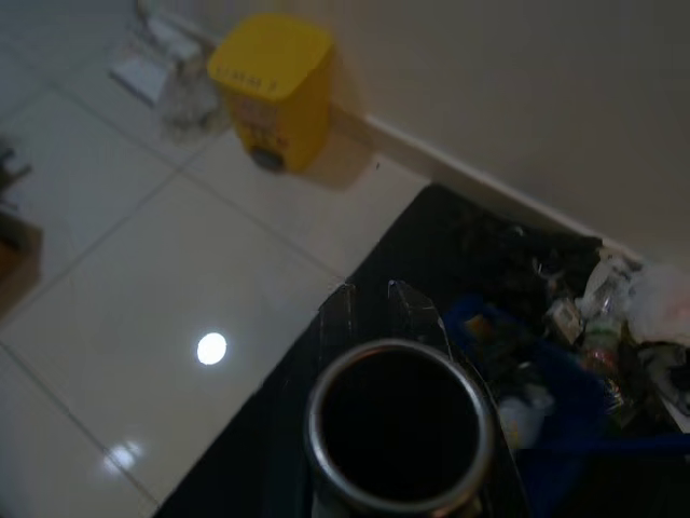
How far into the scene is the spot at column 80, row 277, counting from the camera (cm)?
The camera is 96.1 cm from the spot at column 80, row 277.
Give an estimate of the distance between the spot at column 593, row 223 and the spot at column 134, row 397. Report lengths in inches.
The distance is about 37.4 in.
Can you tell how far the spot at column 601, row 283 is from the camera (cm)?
Around 79.7 cm.
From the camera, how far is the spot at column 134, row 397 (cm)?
About 85.0 cm.
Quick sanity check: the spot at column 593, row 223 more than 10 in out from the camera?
yes
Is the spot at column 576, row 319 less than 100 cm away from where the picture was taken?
yes
